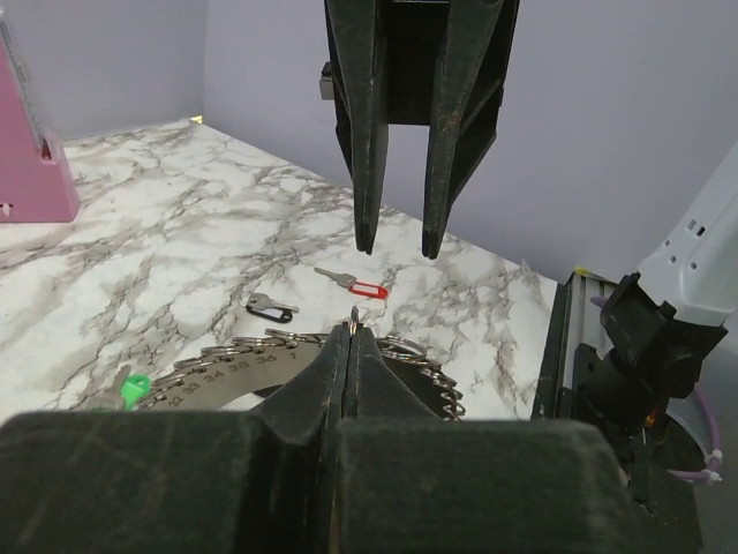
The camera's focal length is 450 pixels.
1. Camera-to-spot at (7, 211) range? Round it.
Approximately 46 centimetres.
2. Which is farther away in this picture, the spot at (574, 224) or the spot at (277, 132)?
The spot at (277, 132).
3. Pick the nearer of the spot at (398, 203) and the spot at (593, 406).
The spot at (593, 406).
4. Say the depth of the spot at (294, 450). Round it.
Approximately 4 centimetres.
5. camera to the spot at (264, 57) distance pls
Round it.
Approximately 77 centimetres.
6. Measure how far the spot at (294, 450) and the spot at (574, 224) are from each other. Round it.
Approximately 73 centimetres.
